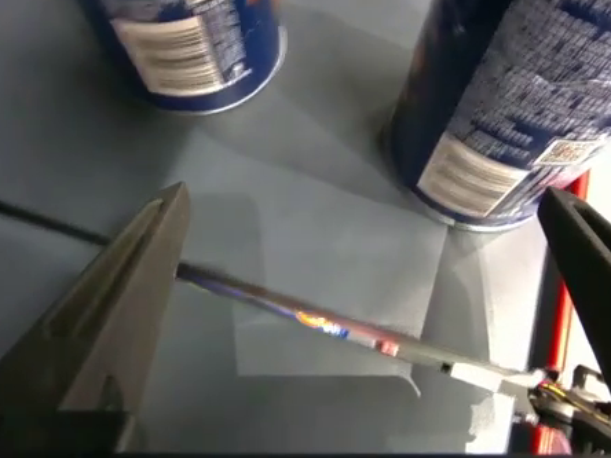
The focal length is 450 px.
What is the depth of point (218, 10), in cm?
13.9
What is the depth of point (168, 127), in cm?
18.1
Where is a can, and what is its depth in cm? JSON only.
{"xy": [186, 25], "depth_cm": 13.9}
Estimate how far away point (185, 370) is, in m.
0.149
